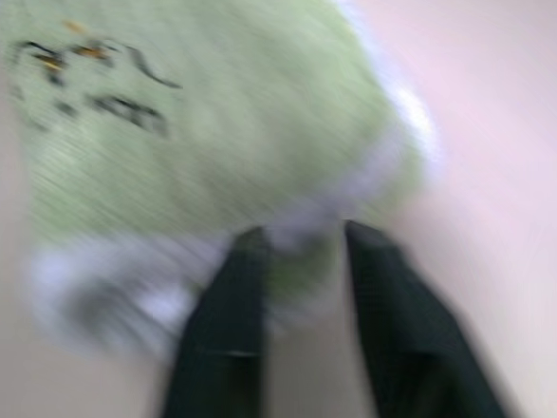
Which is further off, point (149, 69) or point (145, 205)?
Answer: point (149, 69)
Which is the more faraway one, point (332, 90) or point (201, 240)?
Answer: point (332, 90)
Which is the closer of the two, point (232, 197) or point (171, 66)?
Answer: point (232, 197)
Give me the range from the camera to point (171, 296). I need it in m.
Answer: 0.090
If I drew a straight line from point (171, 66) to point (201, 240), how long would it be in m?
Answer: 0.068
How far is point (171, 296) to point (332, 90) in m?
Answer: 0.087
